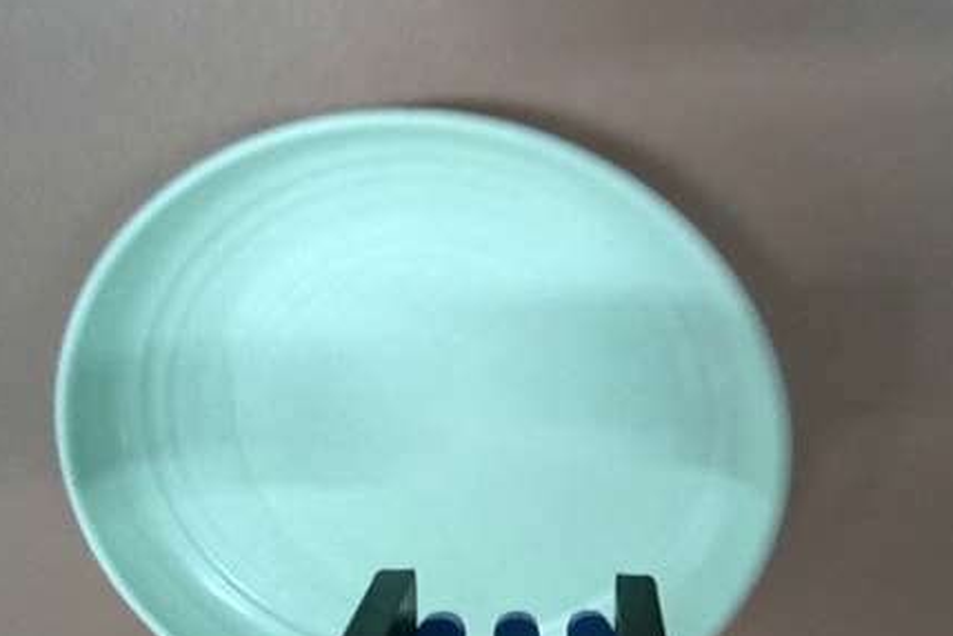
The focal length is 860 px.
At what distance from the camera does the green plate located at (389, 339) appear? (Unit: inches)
9.6 inches
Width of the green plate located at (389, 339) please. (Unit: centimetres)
19.6 centimetres
